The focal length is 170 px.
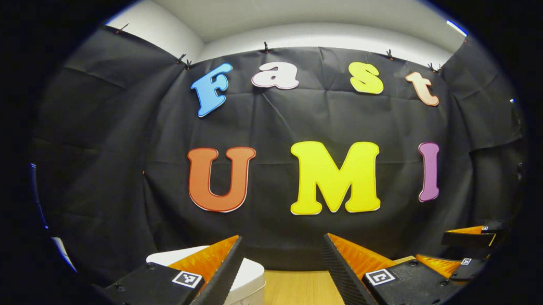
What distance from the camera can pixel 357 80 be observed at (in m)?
0.630

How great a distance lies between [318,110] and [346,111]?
0.382ft

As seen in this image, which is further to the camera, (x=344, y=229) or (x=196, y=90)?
(x=196, y=90)

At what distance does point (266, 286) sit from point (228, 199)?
41.3 cm

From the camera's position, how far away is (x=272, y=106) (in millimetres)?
673

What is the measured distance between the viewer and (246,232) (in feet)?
1.796

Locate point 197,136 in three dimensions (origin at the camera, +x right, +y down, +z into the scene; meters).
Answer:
(-0.339, -0.090, 0.711)

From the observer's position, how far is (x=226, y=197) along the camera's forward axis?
597 mm

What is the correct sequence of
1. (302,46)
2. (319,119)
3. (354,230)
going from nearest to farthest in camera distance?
(354,230) < (319,119) < (302,46)

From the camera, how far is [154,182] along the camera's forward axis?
25.08 inches

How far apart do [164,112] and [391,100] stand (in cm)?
111.8

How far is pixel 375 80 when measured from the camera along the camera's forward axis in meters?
0.612

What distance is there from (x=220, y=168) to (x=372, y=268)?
0.636 meters

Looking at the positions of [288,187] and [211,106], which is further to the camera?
[211,106]

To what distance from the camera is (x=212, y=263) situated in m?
0.085

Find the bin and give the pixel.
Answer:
(244, 294)

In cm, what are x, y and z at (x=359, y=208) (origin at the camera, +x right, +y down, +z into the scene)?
(30.4, 21.7, 48.8)

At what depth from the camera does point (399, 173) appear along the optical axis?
481 mm
